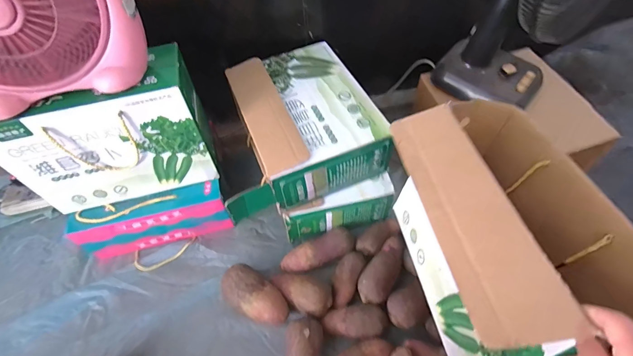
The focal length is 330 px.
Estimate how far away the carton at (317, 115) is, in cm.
78.2
